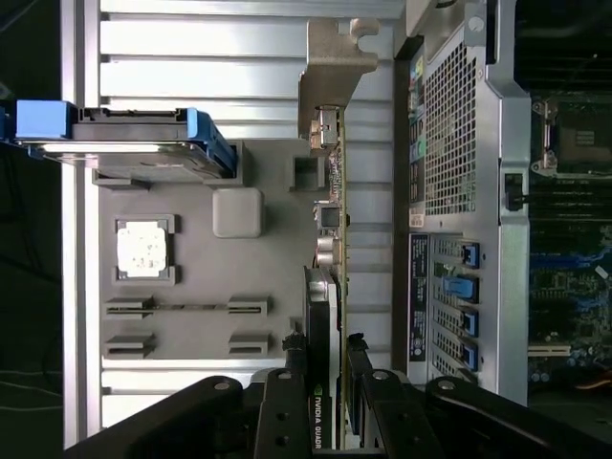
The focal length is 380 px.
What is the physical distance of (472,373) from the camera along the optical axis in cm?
22.7

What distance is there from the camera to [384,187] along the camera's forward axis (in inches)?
14.41

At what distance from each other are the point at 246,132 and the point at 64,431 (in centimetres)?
34.2

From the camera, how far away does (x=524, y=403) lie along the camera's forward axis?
0.654 ft

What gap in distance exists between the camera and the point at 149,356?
0.359 meters

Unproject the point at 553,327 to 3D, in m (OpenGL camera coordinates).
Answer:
(0.235, -0.089, -0.353)

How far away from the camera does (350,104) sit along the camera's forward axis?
0.365 metres

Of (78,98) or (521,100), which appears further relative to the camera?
(78,98)

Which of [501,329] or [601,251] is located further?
[601,251]

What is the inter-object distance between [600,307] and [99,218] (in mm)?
484

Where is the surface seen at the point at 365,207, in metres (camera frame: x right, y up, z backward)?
(0.059, 0.026, -0.366)

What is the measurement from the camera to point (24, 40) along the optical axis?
121.0 cm

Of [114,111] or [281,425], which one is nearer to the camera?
[281,425]

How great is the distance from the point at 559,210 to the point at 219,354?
1.149ft

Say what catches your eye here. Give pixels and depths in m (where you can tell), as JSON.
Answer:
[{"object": "processor chip", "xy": [146, 251], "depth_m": 0.341}, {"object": "grey tray", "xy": [192, 259], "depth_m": 0.358}, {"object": "gpu", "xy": [332, 205]}, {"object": "blue-handled carrier", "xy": [135, 143], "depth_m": 0.208}]

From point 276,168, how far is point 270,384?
0.277m

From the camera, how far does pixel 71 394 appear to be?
36.2 centimetres

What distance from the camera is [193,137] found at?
0.651 ft
